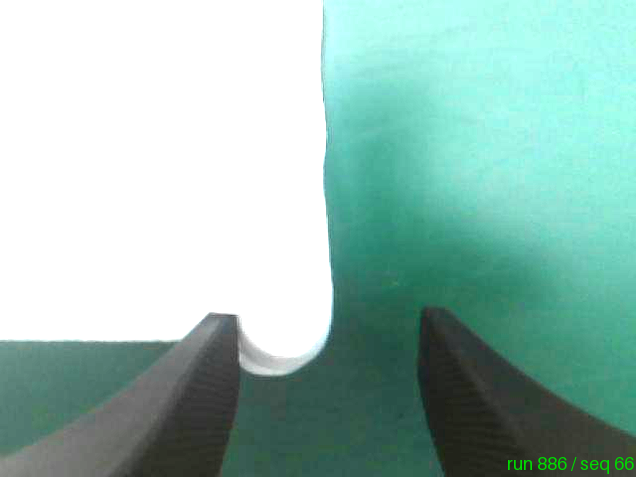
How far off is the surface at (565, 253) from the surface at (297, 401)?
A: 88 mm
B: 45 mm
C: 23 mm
A
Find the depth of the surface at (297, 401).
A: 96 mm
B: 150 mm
B
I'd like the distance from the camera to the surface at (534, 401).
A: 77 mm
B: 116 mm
A
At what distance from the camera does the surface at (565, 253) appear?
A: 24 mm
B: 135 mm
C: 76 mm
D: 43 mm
B
